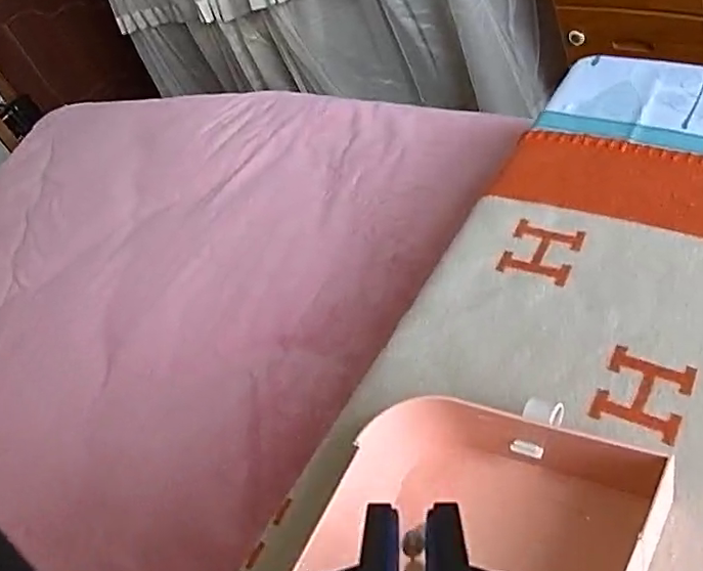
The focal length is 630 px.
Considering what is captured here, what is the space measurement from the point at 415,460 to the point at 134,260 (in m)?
0.645

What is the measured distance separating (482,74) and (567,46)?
193 millimetres

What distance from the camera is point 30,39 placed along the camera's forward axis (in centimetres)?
260.8

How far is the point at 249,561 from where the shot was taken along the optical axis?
30.8 centimetres

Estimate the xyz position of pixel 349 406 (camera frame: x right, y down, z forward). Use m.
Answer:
(-0.001, 0.068, 0.347)

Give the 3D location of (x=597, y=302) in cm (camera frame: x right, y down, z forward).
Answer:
(13.2, 0.7, 32.1)

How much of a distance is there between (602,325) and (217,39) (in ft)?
5.520

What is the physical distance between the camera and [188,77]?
2.045 metres

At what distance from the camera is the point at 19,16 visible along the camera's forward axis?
2.540 meters

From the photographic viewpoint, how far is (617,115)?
42.1 centimetres

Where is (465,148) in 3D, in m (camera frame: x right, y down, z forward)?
(0.122, -0.152, 0.671)

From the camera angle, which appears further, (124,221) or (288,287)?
(124,221)

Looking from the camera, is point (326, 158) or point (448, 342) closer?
point (448, 342)

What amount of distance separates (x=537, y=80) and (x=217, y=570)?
1.254 m

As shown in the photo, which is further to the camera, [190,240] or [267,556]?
[190,240]

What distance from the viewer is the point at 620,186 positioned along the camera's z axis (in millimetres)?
369

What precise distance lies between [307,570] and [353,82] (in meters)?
1.418

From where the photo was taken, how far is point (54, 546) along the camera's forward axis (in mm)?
551

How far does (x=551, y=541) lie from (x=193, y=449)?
39.0 centimetres

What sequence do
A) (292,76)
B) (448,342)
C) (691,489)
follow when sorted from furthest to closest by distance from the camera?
(292,76) > (448,342) > (691,489)

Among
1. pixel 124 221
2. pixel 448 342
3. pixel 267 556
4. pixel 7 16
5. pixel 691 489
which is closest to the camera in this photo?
pixel 691 489

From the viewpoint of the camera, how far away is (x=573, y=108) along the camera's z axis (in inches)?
17.51

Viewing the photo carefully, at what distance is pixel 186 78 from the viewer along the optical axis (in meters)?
2.066
